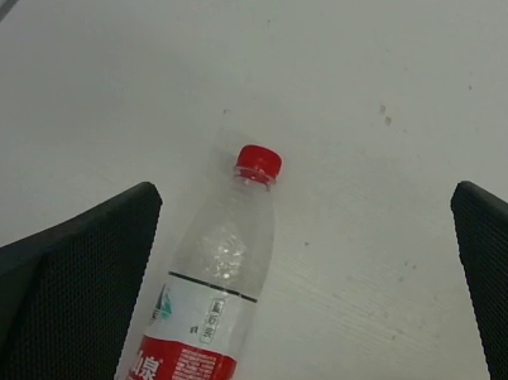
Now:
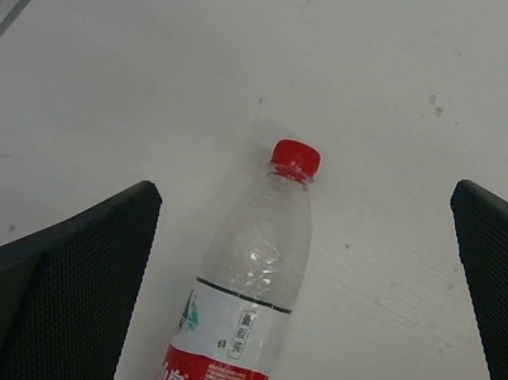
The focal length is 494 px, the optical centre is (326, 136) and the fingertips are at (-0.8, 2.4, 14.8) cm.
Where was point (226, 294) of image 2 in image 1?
[197, 285]
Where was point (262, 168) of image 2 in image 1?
[227, 172]
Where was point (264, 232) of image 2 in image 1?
[230, 231]
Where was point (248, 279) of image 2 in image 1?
[217, 271]
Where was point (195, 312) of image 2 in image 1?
[168, 303]
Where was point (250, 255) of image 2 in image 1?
[219, 248]
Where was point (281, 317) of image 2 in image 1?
[248, 305]
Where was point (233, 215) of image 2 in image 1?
[201, 214]
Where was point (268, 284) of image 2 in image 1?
[236, 275]
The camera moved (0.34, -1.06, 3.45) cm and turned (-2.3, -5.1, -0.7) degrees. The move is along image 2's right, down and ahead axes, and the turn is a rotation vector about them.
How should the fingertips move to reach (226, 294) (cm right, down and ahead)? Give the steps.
In image 1: (197, 285)
Lens distortion: small
With the camera's turn undone = (197, 285) rotated by (2.3, 5.1, 0.7) degrees = (243, 260)
Shift in y = 260 − 294 = -34 px
Pixels from centre = 260 − 136 = 124 px
Depth = (focal length × move down − pixels from centre × move ahead) / shift = (494 × (-1.06) − 124 × 3.45) / (-34) = (-523.64 − 427.8) / (-34) = -951.44 / (-34) = 28.0 cm
Right of the camera = (x − centre x) × depth / focal length = (226 − 326) × 28.0 / 494 = -5.7 cm
Down from the camera = (y − centre y) × depth / focal length = (294 − 136) × 28.0 / 494 = 9.0 cm
From the fingertips = (right, down, depth) − fingertips = (-5.7, 9.0, 28.0) − (-0.8, 2.4, 14.8) = (-4.9, 6.6, 13.2) cm
Is that point where the fingertips would close? no
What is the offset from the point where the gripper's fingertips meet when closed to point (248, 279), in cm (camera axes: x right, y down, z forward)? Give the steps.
In image 1: (217, 271)
Lens distortion: small
With the camera's turn undone = (217, 271) rotated by (2.3, 5.1, 0.7) degrees = (262, 247)
Shift in y = 247 − 279 = -32 px
Pixels from centre = 247 − 136 = 111 px
Depth = (focal length × move down − pixels from centre × move ahead) / shift = (494 × (-1.06) − 111 × 3.45) / (-32) = (-523.64 − 382.95) / (-32) = -906.59 / (-32) = 28.3 cm
Right of the camera = (x − centre x) × depth / focal length = (248 − 326) × 28.3 / 494 = -4.5 cm
Down from the camera = (y − centre y) × depth / focal length = (279 − 136) × 28.3 / 494 = 8.2 cm
From the fingertips = (right, down, depth) − fingertips = (-4.5, 8.2, 28.3) − (-0.8, 2.4, 14.8) = (-3.7, 5.8, 13.5) cm
Is that point where the fingertips would close? no
